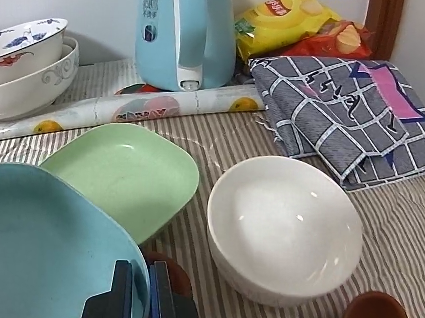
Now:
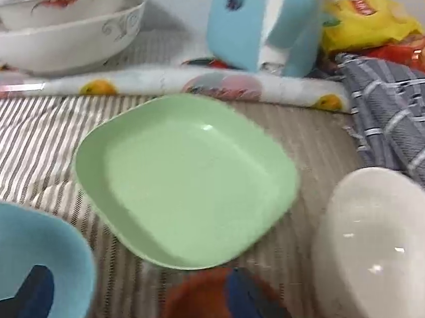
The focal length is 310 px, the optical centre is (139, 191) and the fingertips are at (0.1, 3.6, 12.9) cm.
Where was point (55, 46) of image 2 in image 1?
[7, 98]
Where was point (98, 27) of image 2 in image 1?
[39, 78]
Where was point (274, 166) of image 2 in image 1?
[182, 169]
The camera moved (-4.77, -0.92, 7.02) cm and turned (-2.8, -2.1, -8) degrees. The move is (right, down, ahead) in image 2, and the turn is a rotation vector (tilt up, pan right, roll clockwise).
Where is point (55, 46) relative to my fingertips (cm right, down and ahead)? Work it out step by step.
Same point in image 1: (7, 98)
Lens distortion: too large to triangulate
Depth by eye ≈ 26.9 cm
Right of the camera ≈ -8.2 cm
Down from the camera ≈ -14.1 cm
From the fingertips = (right, down, depth) - fingertips = (-8.2, -14.1, 26.9) - (0.1, 3.6, 12.9) = (-8.3, -17.7, 14.0) cm
Between the fingers? no
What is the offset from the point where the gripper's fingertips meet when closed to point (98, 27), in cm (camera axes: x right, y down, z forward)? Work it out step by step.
Same point in image 1: (39, 78)
Lens distortion: too large to triangulate
Depth by eye ≈ 26.3 cm
Right of the camera ≈ -3.9 cm
Down from the camera ≈ -15.6 cm
From the fingertips = (right, down, depth) - fingertips = (-3.9, -15.6, 26.3) - (0.1, 3.6, 12.9) = (-4.0, -19.2, 13.4) cm
Between the fingers? no
